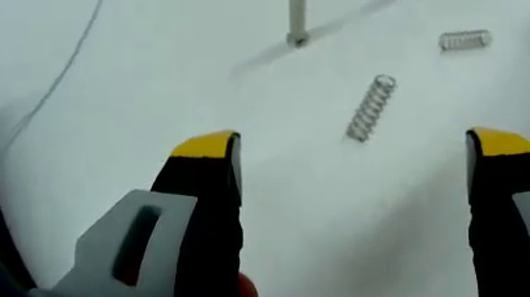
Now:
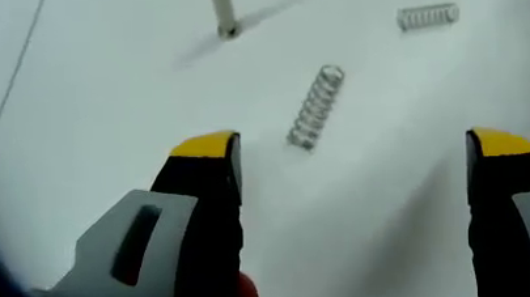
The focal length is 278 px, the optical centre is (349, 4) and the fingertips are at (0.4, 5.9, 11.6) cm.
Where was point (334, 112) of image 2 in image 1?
[385, 113]
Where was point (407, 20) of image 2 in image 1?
[447, 43]
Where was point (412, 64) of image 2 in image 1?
[450, 80]
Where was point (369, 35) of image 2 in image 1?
[415, 54]
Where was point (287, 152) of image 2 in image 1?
[343, 145]
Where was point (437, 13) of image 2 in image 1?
[473, 38]
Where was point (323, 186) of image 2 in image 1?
[372, 174]
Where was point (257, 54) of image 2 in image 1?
[319, 64]
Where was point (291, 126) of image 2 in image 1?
[349, 122]
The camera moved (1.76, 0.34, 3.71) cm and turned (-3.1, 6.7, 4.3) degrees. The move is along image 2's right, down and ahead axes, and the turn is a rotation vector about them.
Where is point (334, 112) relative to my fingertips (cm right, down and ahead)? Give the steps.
Same point in image 1: (385, 113)
Lens distortion: too large to triangulate
Depth by eye ≈ 15.6 cm
Right of the camera ≈ -0.9 cm
Down from the camera ≈ 6.4 cm
Offset = (right, down, depth) - fingertips = (-0.9, 6.4, 15.6) - (0.4, 5.9, 11.6) = (-1.3, 0.5, 4.0) cm
Would the fingertips close on that exact spot? no
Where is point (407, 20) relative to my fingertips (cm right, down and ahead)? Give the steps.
Same point in image 1: (447, 43)
Lens distortion: small
Without the rotation = (447, 43) rotated by (3.1, -6.7, -4.3) degrees = (413, 21)
Disparity in x = 413 - 407 = 6 px, too small to triangulate
Depth by eye ≈ 20.9 cm
Right of the camera = (x - centre x) × depth / focal length = (407 - 349) × 20.9 / 278 = 4.4 cm
Down from the camera = (y - centre y) × depth / focal length = (20 - 4) × 20.9 / 278 = 1.2 cm
Offset = (right, down, depth) - fingertips = (4.4, 1.2, 20.9) - (0.4, 5.9, 11.6) = (4.0, -4.7, 9.3) cm
Would the fingertips close on that exact spot? no
